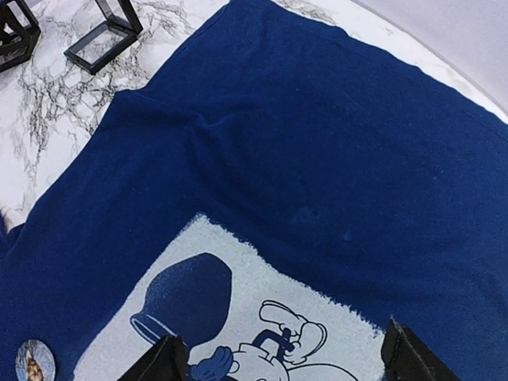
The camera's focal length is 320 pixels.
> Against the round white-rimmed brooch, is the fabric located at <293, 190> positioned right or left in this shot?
Right.
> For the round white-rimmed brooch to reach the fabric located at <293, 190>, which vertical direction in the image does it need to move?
Up.
